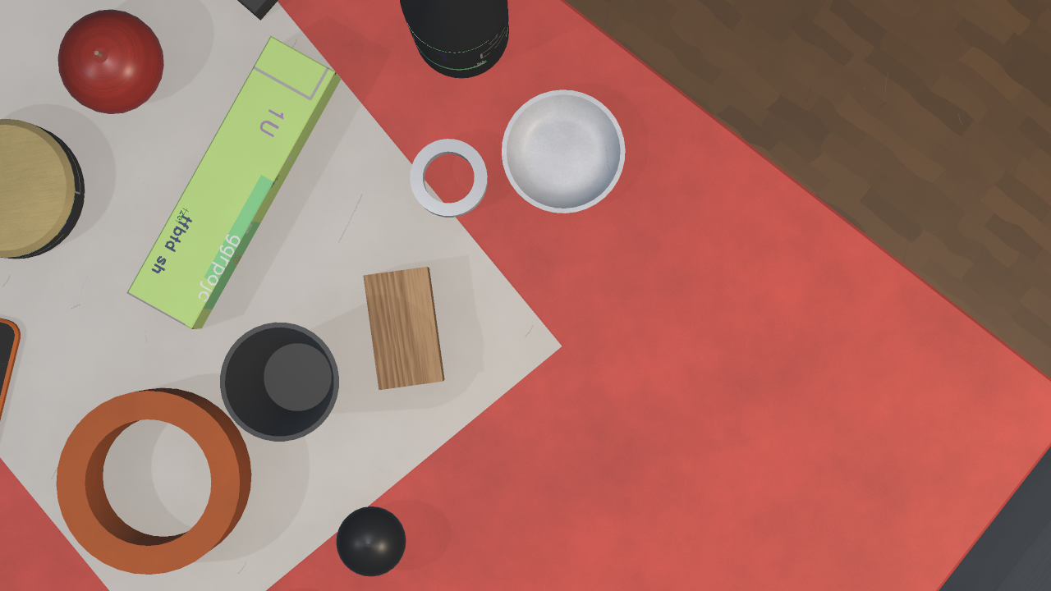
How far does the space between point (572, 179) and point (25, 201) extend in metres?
0.337

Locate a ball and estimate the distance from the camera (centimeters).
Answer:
[371,541], 113.5 centimeters

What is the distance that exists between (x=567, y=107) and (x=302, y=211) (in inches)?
7.03

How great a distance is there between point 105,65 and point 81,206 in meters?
0.099

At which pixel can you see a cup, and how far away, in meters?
(279, 382), 1.174 meters

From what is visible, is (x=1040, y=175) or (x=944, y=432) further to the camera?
(x=1040, y=175)

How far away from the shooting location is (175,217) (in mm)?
1142

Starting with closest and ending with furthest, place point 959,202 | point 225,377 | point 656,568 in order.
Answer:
point 225,377 < point 656,568 < point 959,202

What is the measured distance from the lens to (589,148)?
1178mm

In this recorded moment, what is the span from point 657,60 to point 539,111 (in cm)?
82.7

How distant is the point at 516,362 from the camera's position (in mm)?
1179

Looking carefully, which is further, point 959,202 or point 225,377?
point 959,202

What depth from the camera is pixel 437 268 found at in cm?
117.9

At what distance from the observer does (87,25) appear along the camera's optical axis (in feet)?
3.704

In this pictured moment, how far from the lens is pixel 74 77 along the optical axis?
1.129 meters

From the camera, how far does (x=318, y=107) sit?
45.57 inches

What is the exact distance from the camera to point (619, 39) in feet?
6.496

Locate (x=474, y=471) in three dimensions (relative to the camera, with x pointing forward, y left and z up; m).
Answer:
(1.179, 0.032, -0.111)

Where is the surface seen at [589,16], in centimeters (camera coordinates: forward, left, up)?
(198.0, -6.8, 29.4)
